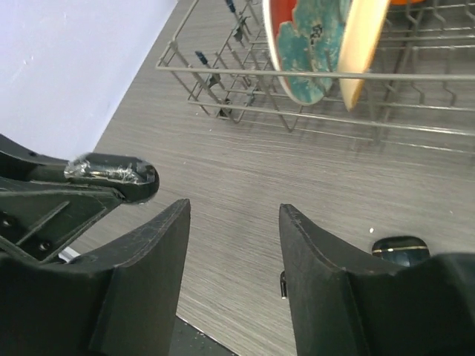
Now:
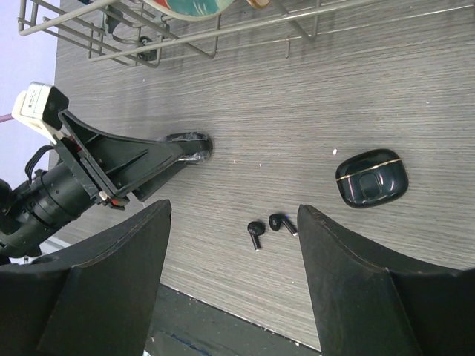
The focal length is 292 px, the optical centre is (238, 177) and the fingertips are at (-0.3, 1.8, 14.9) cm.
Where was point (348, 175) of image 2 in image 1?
[381, 250]
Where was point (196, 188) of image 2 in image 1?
[235, 230]
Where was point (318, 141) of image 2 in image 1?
[358, 218]
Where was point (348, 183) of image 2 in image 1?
[382, 256]
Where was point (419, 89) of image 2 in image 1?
[446, 201]
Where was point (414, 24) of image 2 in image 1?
[446, 156]
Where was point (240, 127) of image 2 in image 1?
[292, 191]
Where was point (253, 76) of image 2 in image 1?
[312, 155]
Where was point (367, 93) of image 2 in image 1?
[405, 193]
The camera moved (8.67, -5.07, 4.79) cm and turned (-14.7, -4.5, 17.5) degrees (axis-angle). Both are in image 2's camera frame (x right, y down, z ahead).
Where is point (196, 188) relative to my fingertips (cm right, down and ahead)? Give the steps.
In image 1: (235, 230)
Lens distortion: small
Without the rotation = (235, 230) rotated by (14.7, 4.5, -17.5) degrees = (262, 151)
Parallax in x = 262 − 196 = 66 px
Pixels from centre = 262 − 238 = 24 px
Depth = (focal length × move right − pixels from centre × move ahead) / parallax = (292 × 8.67 − 24 × 4.79) / 66 = (2531.64 − 114.96) / 66 = 2416.68 / 66 = 36.6 cm
Right of the camera = (x − centre x) × depth / focal length = (196 − 238) × 36.6 / 292 = -5.3 cm
Down from the camera = (y − centre y) × depth / focal length = (188 − 177) × 36.6 / 292 = 1.4 cm
From the fingertips = (right, down, depth) − fingertips = (-5.3, 1.4, 36.6) − (-0.3, 1.8, 14.9) = (-5.0, -0.4, 21.7) cm
Between the fingers? no
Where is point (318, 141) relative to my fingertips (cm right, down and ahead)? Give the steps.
In image 1: (358, 218)
Lens distortion: small
Without the rotation = (358, 218) rotated by (14.7, 4.5, -17.5) degrees = (383, 100)
Parallax in x = 383 − 318 = 65 px
Pixels from centre = 383 − 238 = 145 px
Depth = (focal length × move right − pixels from centre × move ahead) / parallax = (292 × 8.67 − 145 × 4.79) / 65 = (2531.64 − 694.55) / 65 = 1837.09 / 65 = 28.3 cm
Right of the camera = (x − centre x) × depth / focal length = (318 − 238) × 28.3 / 292 = 7.8 cm
Down from the camera = (y − centre y) × depth / focal length = (141 − 177) × 28.3 / 292 = -3.5 cm
From the fingertips = (right, down, depth) − fingertips = (7.8, -3.5, 28.3) − (-0.3, 1.8, 14.9) = (8.1, -5.3, 13.4) cm
Between the fingers? no
